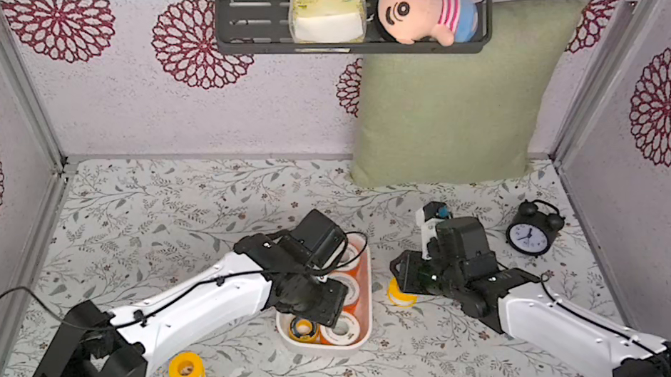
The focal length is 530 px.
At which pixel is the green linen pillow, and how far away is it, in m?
(421, 117), 1.035 m
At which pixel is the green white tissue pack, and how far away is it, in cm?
(321, 15), 91.8 cm
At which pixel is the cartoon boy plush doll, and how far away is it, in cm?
(413, 8), 85.9 cm
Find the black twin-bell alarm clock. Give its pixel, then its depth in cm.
(536, 223), 102.1 cm
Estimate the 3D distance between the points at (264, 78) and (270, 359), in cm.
58.0
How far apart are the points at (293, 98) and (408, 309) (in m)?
0.517
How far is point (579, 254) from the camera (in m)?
1.078
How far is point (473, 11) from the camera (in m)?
0.894
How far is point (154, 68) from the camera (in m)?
1.105
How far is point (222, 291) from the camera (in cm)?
55.8
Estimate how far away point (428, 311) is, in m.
0.993
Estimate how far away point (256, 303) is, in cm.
60.0
